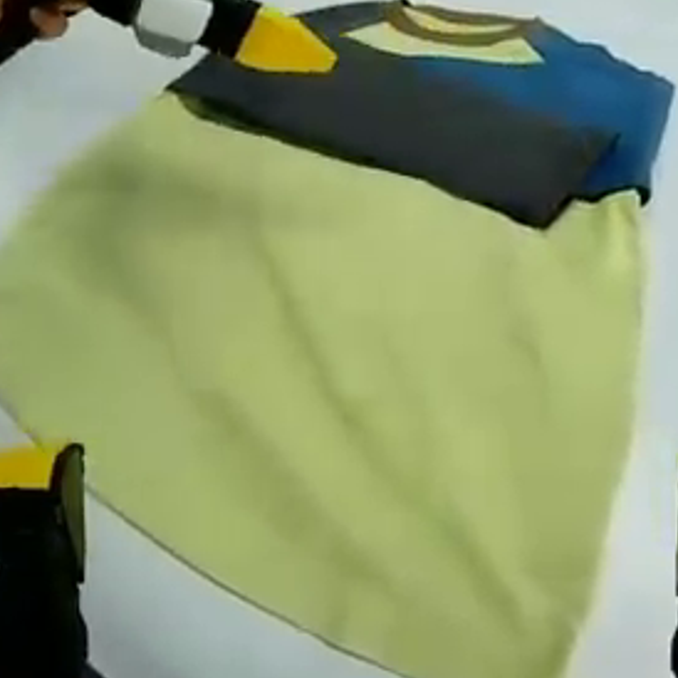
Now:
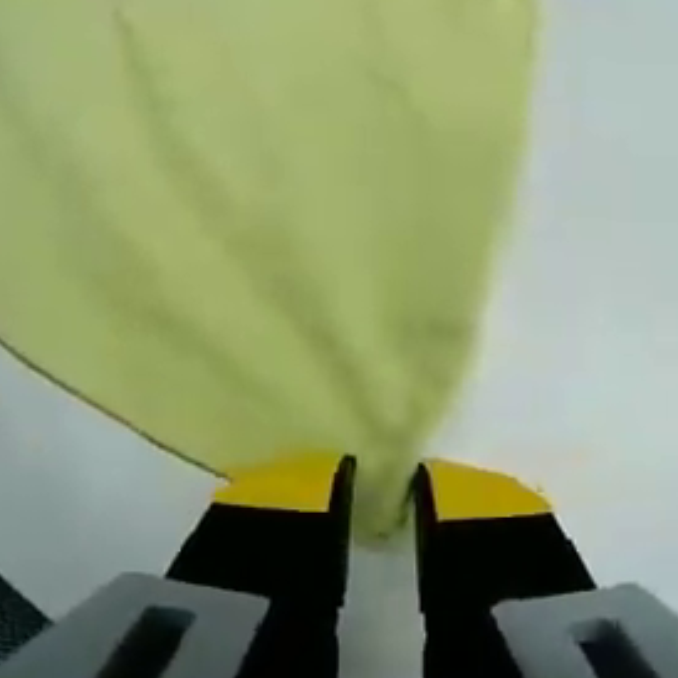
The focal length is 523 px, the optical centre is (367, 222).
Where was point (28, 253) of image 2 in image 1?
[172, 437]
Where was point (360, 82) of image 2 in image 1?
[459, 324]
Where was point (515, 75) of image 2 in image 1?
[588, 318]
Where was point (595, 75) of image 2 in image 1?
[656, 313]
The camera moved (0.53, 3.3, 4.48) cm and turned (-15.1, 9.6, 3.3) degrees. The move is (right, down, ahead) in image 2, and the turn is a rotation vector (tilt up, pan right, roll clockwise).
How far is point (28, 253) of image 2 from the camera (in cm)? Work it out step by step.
In image 1: (172, 437)
Lens distortion: too large to triangulate
Depth ≈ 15.2 cm
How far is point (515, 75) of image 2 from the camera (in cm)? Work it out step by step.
In image 1: (588, 318)
Lens distortion: too large to triangulate
Depth ≈ 18.0 cm
